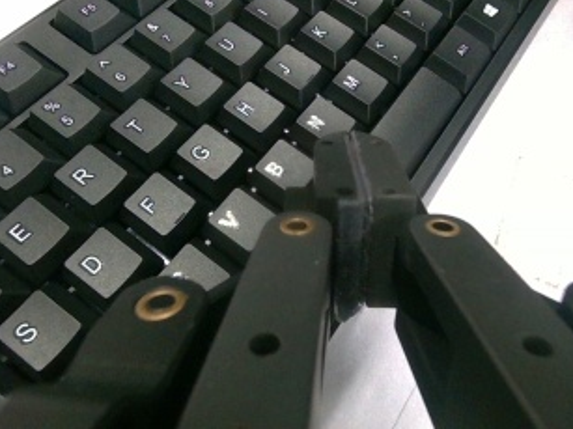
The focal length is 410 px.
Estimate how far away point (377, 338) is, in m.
0.114
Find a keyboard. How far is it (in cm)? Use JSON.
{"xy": [122, 131], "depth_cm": 10.7}
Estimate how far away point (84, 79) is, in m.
0.116
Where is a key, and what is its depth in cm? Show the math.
Pixel: (92, 23)
Opposite edges: (65, 2), (115, 38)
Apparent size = √((115 - 65)² + (38 - 2)²) = 62 px
Real size ≈ 1.8 cm
Distance from the camera = focal length × real size / apparent size = 410 × 1.8 / 62 = 11.9 cm
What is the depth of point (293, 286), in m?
0.062
